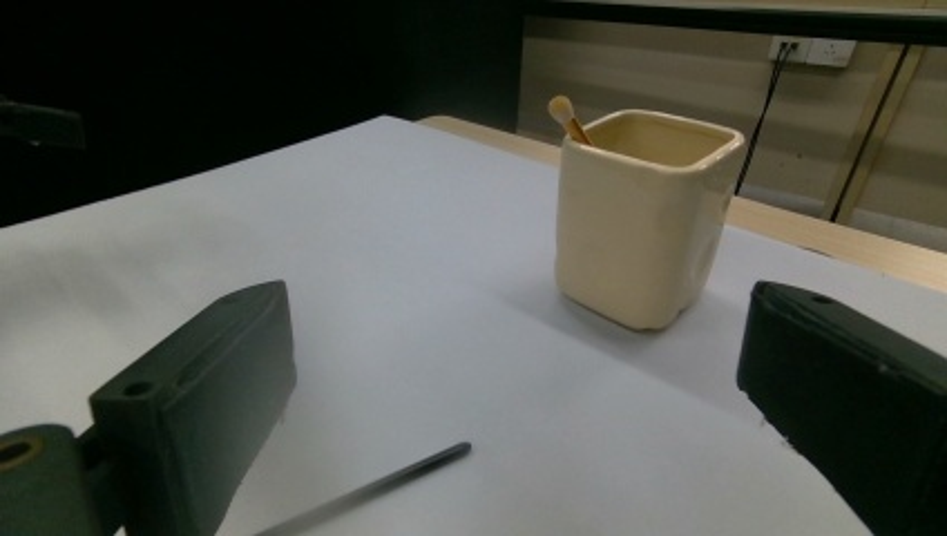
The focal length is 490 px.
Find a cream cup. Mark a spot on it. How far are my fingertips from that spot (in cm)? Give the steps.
Where the fingertips would meet: pixel (510, 294), depth ≈ 11.2 cm
Cream cup: pixel (646, 211), depth ≈ 25.0 cm
Forward = object depth - fingertip depth = 25.0 - 11.2 = 13.8 cm
Right of the fingertips ≈ 8.1 cm
Down from the fingertips ≈ -3.5 cm
Straight-line distance = sqrt(forward^2 + right^2 + down^2) = sqrt(13.8^2 + 8.1^2 + (-3.5)^2) = 16.4 cm
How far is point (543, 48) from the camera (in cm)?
160.7
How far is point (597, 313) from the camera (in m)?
0.316
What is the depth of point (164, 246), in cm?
41.0
